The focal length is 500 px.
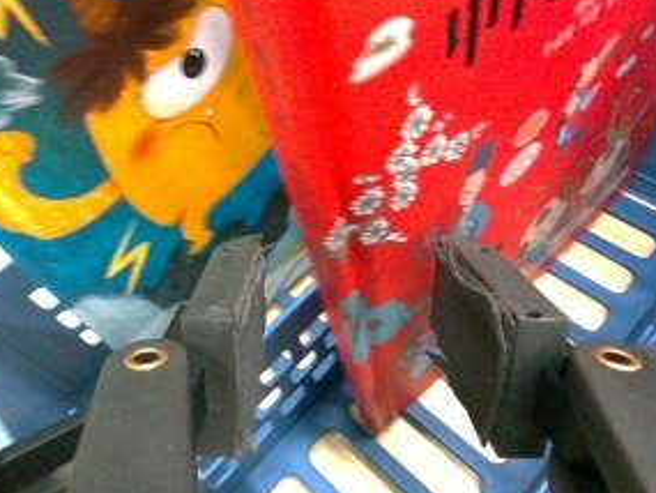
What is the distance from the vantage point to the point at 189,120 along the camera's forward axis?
14.9 cm

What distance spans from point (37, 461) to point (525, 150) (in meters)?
0.12

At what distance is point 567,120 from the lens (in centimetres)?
13.5

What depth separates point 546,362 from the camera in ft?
0.24

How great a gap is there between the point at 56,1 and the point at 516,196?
126 mm

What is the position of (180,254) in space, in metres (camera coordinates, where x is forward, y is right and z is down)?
(0.175, -0.052, 0.003)

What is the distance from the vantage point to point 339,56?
7.1cm

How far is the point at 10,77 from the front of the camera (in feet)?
0.36

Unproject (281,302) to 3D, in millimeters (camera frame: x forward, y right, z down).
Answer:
(238, -22, 27)

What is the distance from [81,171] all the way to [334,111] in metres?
0.09

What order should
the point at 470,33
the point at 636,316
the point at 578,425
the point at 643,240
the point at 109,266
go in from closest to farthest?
the point at 578,425, the point at 470,33, the point at 109,266, the point at 636,316, the point at 643,240

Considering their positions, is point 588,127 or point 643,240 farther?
point 643,240

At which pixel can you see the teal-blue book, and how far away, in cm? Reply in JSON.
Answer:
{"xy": [35, 104], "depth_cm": 11.6}

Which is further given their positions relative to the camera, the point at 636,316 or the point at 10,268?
the point at 636,316

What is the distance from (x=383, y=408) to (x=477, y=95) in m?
0.12

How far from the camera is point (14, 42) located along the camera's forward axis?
0.347 ft

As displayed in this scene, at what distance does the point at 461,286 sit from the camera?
3.34 inches

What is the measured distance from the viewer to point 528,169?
0.438ft
